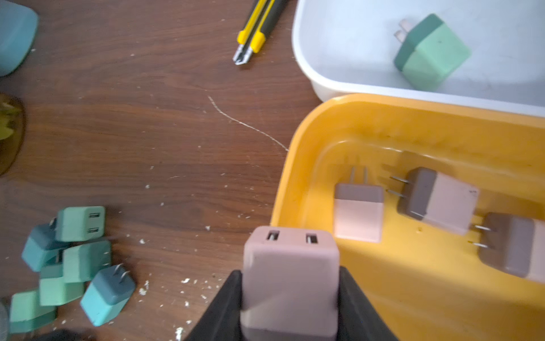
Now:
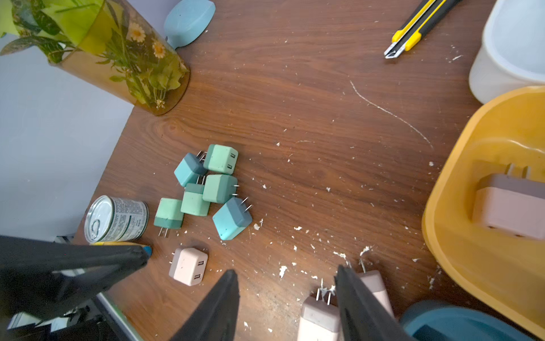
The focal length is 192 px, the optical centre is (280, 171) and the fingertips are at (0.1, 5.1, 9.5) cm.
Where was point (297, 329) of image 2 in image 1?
out of view
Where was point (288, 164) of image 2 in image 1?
[163, 209]
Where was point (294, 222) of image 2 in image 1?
[181, 274]
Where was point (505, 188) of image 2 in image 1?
[345, 198]
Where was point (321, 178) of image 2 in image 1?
[198, 217]
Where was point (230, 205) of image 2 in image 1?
[97, 283]
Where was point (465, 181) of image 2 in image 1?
[329, 189]
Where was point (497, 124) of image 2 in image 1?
[331, 130]
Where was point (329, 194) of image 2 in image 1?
[210, 233]
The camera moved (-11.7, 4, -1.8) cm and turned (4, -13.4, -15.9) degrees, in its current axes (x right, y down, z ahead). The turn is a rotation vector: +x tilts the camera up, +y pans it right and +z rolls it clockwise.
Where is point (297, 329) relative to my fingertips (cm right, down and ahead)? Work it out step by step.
Match in image 1: out of view, so can't triangulate
Estimated depth ~ 23.3 cm
Right of the camera ~ 2.0 cm
Down from the camera ~ 17.9 cm
Offset = (right, down, depth) - fingertips = (2.0, 17.9, 23.3) - (0.1, 5.1, 9.5) = (1.9, 12.8, 13.8) cm
Between the fingers? no
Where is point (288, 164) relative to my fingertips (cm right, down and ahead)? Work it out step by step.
Match in image 1: (163, 209)
Lens distortion: small
With the camera's turn undone = (163, 209) rotated by (-4, 13.4, 15.9) degrees = (210, 193)
Parallax in x = 210 - 288 = -78 px
Pixels from centre = 210 - 280 = -70 px
Depth = (focal length * move right - pixels from centre * move ahead) / parallax = (192 * (-11.7) - (-70) * (-1.8)) / (-78) = (-2246.4 - 126) / (-78) = -2372.4 / (-78) = 30.4 cm
Right of the camera = (x - centre x) * depth / focal length = (288 - 280) * 30.4 / 192 = 1.3 cm
Down from the camera = (y - centre y) * depth / focal length = (164 - 171) * 30.4 / 192 = -1.1 cm
Offset = (right, down, depth) - fingertips = (1.3, -1.1, 30.4) - (0.1, 5.1, 9.5) = (1.2, -6.2, 20.9) cm
Between the fingers? no
